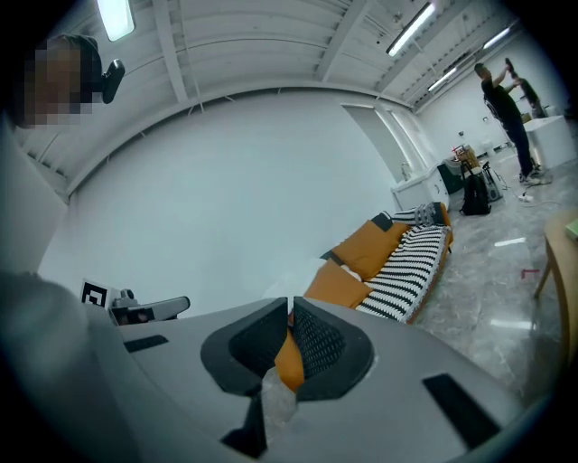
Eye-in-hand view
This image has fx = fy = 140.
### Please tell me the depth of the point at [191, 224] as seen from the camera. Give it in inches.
36.8

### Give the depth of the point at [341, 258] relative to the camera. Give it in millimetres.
1044

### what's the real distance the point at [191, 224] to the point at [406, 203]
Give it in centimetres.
235.8

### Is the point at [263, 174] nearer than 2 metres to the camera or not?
yes

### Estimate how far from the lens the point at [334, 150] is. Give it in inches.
55.6

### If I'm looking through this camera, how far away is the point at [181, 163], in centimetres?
97.7

